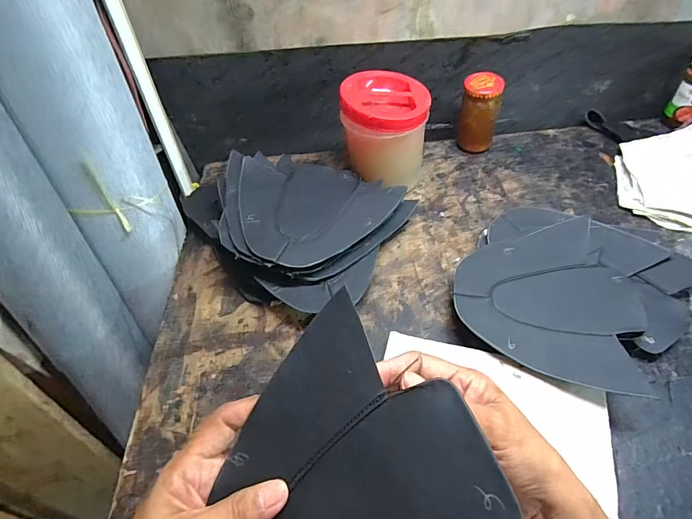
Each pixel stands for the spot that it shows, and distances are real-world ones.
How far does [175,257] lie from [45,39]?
10.56 inches

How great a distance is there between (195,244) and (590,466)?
0.541 metres

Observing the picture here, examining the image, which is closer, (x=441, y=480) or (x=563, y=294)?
(x=441, y=480)

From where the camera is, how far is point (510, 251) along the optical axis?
0.462 metres

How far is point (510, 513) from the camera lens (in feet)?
0.605

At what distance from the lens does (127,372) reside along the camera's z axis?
579 millimetres

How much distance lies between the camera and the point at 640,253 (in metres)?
0.449

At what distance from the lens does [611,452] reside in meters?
0.331

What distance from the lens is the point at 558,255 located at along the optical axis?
45.6 cm

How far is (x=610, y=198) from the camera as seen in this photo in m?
0.560

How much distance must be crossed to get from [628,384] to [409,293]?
250 mm

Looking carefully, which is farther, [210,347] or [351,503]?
[210,347]

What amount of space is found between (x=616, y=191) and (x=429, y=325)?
14.96 inches

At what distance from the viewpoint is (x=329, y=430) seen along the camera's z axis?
0.760 feet

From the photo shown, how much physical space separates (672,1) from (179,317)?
0.853 metres

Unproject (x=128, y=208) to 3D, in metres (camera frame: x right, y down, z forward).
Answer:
(-0.263, -0.062, 0.514)

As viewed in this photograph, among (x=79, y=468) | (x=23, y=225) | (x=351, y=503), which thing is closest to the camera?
(x=351, y=503)

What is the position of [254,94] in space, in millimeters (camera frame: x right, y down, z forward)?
(-150, -277, 689)

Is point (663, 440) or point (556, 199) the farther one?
point (556, 199)

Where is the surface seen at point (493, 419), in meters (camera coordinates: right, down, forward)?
(0.084, 0.090, 0.212)

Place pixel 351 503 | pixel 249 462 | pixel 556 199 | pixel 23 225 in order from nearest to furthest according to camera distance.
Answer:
pixel 351 503 < pixel 249 462 < pixel 23 225 < pixel 556 199

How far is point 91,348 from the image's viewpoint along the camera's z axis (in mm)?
539

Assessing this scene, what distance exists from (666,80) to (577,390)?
0.621 m
